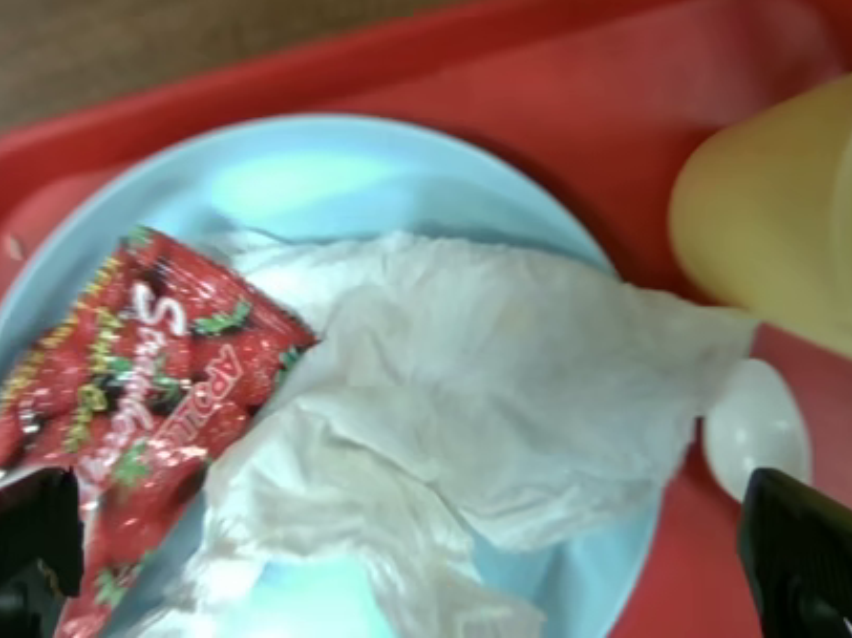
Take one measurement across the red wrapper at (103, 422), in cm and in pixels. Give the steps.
Actual span ≈ 5.6 cm
Edges: (19, 359), (193, 490)
Span in pixels = √((193 - 19)² + (490 - 359)²) = 218 px
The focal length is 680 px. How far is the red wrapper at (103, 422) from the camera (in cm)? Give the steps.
Depth = focal length × actual span / span in pixels = 680 × 5.6 / 218 = 17.5 cm
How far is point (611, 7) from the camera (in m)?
0.203
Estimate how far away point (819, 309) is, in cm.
14.2
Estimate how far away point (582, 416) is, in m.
0.183
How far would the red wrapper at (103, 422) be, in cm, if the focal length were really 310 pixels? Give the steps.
Depth = focal length × actual span / span in pixels = 310 × 5.6 / 218 = 8.0 cm
